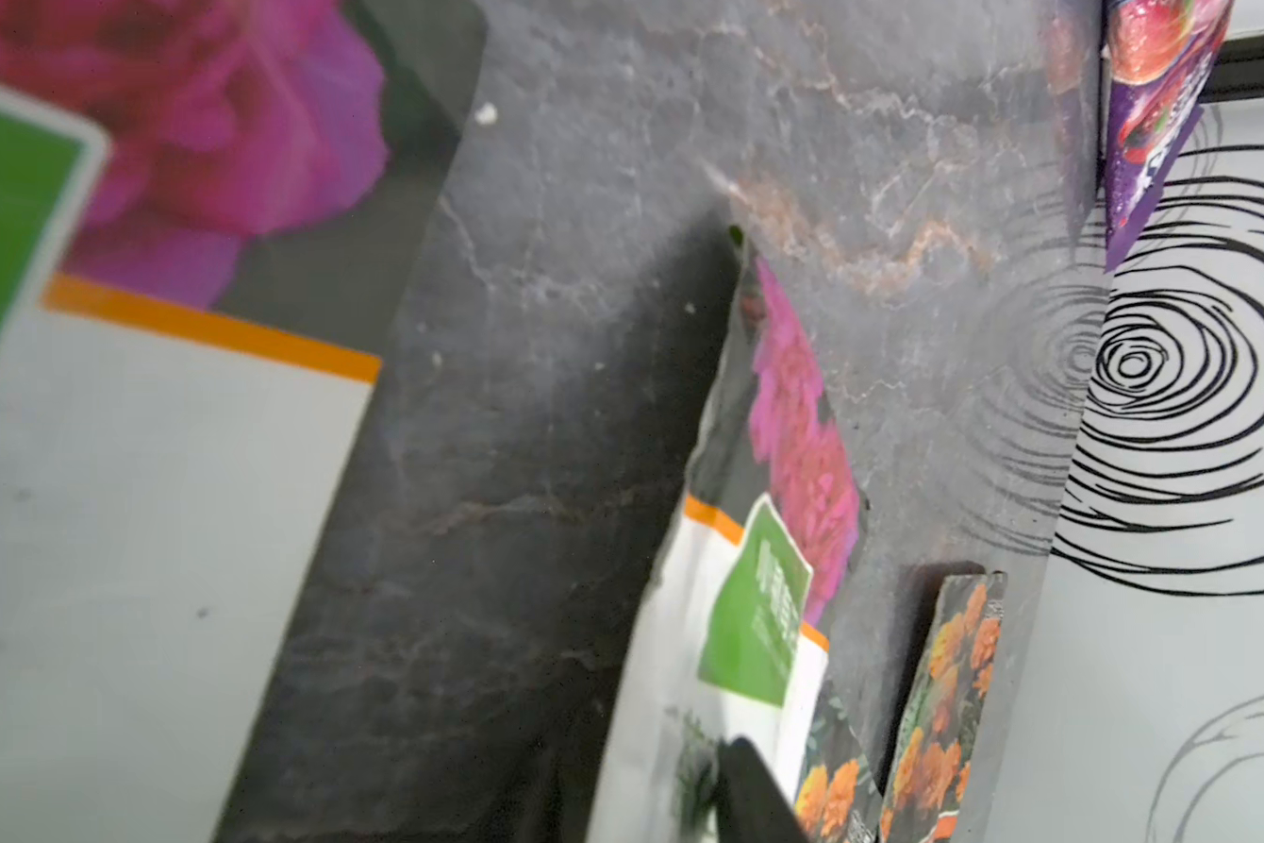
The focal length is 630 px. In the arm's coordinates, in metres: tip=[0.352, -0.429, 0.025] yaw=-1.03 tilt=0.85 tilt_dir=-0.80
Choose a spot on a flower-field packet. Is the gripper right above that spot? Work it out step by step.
Flower-field packet: at (775, 529)
Spot straight below the gripper: (577, 706)
Error right in the picture: about 0.027 m
Error up in the picture: about 0.026 m
Picture right, in the arm's axes = (cos(yaw), sin(yaw)) = (cos(-1.03), sin(-1.03)) = (0.515, -0.857)
Picture up, in the arm's axes = (-sin(yaw), cos(yaw)) = (0.857, 0.515)
Move = error right * picture right + error up * picture up = 0.027 * (0.515, -0.857) + 0.026 * (0.857, 0.515) = (0.036, -0.010) m
Goal = tip + move = (0.352, -0.429) + (0.036, -0.010) = (0.388, -0.439) m
Length of the move = sqrt(0.036^2 + (-0.010)^2) = 0.037 m
Lined up (within 0.02 m)? 0.037 >= 0.02, so no
